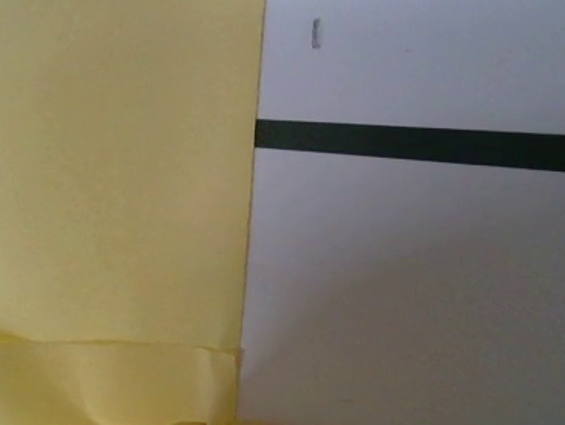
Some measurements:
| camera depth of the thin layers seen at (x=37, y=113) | 10.1 cm |
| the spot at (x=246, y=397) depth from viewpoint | 9.0 cm |
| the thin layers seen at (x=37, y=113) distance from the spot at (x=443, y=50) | 6.6 cm |
